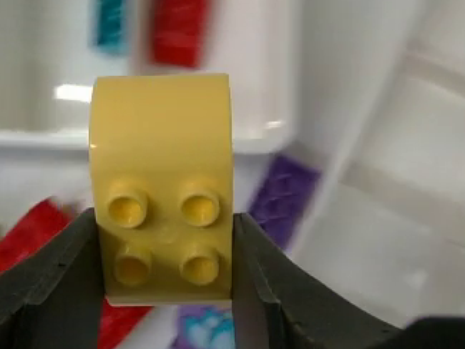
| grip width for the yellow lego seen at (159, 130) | 3.1 cm |
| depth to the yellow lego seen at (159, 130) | 12.4 cm |
